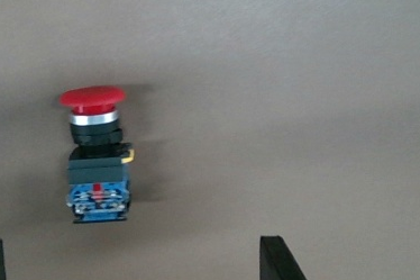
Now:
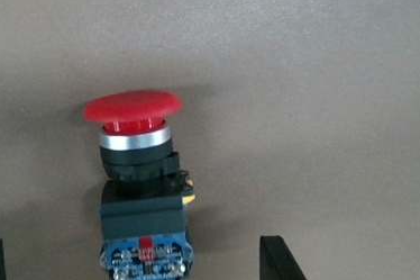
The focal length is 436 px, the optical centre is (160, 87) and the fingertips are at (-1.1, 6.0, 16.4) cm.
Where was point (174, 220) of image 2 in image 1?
[117, 173]
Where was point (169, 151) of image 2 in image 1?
[115, 127]
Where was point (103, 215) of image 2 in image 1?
[69, 168]
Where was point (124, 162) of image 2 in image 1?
[84, 133]
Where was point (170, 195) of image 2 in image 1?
[114, 156]
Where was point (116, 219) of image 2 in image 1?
[77, 171]
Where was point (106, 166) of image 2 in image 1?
[73, 136]
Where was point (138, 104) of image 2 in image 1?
[96, 95]
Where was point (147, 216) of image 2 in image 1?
[99, 170]
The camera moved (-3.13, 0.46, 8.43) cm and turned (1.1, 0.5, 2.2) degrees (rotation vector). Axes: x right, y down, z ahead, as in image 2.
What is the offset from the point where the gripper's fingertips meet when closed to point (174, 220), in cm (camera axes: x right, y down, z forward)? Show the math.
Same point in image 1: (117, 173)
Lens distortion: small
With the camera's turn undone = (117, 173) rotated by (-1.1, -0.5, -2.2) degrees = (116, 183)
Disparity in x = 116 − 174 = -58 px
Pixels from centre = 116 − 160 = -44 px
Depth = (focal length × move right − pixels from centre × move ahead) / disparity = (436 × (-3.13) − (-44) × 8.43) / (-58) = (-1364.68 − (-370.92)) / (-58) = -993.76 / (-58) = 17.1 cm
Right of the camera = (x − centre x) × depth / focal length = (174 − 160) × 17.1 / 436 = 0.5 cm
Down from the camera = (y − centre y) × depth / focal length = (220 − 87) × 17.1 / 436 = 5.2 cm
Offset = (right, down, depth) − fingertips = (0.5, 5.2, 17.1) − (-1.1, 6.0, 16.4) = (1.6, -0.8, 0.7) cm
Is that point where the fingertips would close? maybe
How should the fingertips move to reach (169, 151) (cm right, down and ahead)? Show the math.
Same point in image 1: (115, 127)
Lens distortion: small
With the camera's turn undone = (115, 127) rotated by (-1.1, -0.5, -2.2) degrees = (113, 137)
Disparity in x = 113 − 169 = -56 px
Pixels from centre = 113 − 160 = -47 px
Depth = (focal length × move right − pixels from centre × move ahead) / disparity = (436 × (-3.13) − (-47) × 8.43) / (-56) = (-1364.68 − (-396.21)) / (-56) = -968.47 / (-56) = 17.3 cm
Right of the camera = (x − centre x) × depth / focal length = (169 − 160) × 17.3 / 436 = 0.4 cm
Down from the camera = (y − centre y) × depth / focal length = (151 − 87) × 17.3 / 436 = 2.5 cm
Offset = (right, down, depth) − fingertips = (0.4, 2.5, 17.3) − (-1.1, 6.0, 16.4) = (1.5, -3.5, 0.9) cm
Is that point where the fingertips would close? no
